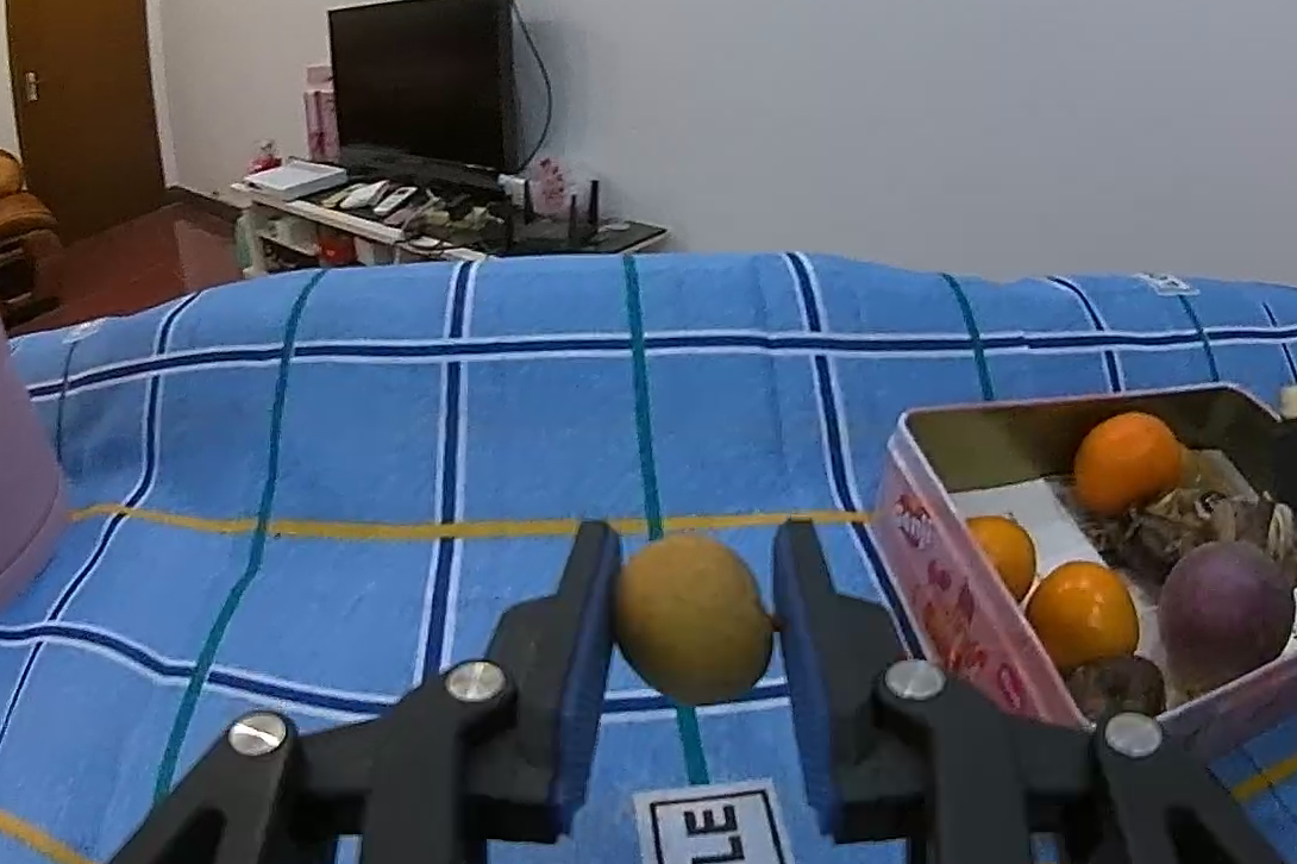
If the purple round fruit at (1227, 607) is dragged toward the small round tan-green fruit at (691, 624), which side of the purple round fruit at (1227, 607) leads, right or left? Left
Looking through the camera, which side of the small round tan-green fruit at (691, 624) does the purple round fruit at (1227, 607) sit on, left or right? Right
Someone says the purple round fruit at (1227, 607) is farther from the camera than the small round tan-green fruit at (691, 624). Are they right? Yes
